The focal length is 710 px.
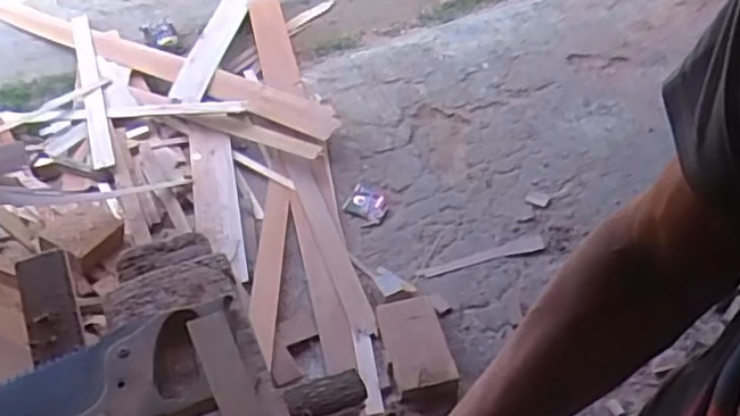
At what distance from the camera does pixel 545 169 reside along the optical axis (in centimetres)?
185.2

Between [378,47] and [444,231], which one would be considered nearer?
[444,231]

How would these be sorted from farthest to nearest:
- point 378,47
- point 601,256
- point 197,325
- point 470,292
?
1. point 378,47
2. point 470,292
3. point 197,325
4. point 601,256

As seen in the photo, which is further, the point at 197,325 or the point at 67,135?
the point at 67,135

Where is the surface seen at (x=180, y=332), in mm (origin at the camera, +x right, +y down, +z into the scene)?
(-188, 123, 709)

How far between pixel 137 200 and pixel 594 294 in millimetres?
1405

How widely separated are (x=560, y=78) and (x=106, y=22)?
1589 millimetres

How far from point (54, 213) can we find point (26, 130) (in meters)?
0.415

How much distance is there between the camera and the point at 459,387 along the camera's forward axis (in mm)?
1400

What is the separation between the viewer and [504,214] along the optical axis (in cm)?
175.4

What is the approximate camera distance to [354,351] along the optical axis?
4.932 feet

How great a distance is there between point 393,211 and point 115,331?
1.099 m

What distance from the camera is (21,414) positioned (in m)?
0.650

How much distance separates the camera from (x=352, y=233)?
1.726m

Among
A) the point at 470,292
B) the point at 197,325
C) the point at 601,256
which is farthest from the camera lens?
the point at 470,292

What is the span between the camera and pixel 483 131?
1.968 metres

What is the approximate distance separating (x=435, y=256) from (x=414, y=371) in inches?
13.97

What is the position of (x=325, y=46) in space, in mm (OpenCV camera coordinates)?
(-152, -549, 2420)

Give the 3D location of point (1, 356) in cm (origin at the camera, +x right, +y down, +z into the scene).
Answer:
(-56.3, 22.7, 109.8)

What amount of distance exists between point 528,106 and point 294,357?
1001mm

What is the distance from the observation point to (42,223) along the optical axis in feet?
5.450

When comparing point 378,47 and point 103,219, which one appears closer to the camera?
point 103,219

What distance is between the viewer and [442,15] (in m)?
2.480
